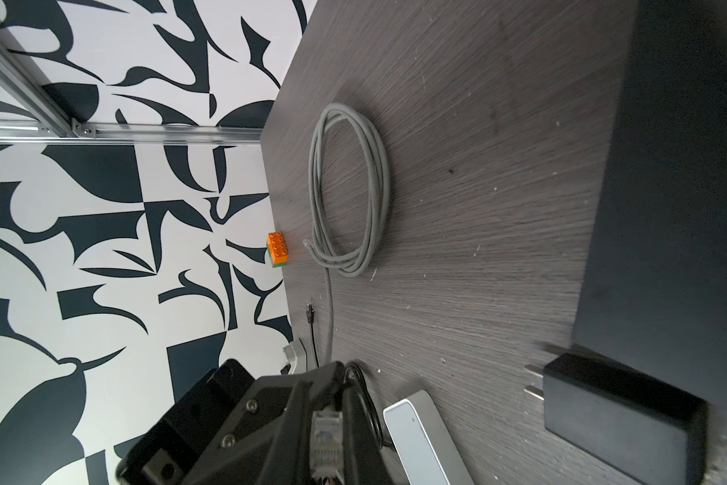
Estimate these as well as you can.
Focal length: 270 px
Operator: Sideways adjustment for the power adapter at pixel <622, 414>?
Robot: 12.4 cm right.
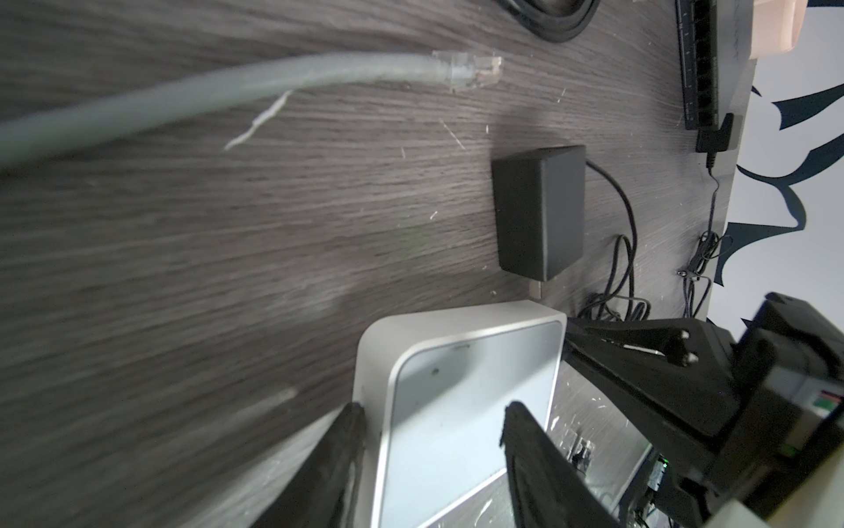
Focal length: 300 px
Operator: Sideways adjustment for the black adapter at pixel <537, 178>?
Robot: 4.1 cm right.
